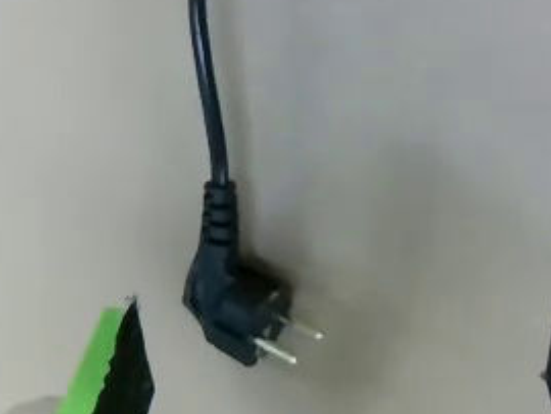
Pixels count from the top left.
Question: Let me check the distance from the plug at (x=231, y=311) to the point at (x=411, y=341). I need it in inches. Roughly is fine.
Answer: It's about 3 inches.

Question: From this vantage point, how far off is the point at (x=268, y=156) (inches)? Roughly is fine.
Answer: 11 inches.

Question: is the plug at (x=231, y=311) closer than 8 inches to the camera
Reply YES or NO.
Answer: NO

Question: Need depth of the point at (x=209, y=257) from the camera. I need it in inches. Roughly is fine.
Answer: Estimated at 11 inches.

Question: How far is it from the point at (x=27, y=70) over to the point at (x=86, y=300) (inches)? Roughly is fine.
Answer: I get 4 inches.

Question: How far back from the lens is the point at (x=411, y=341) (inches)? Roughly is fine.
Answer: Its depth is about 11 inches.

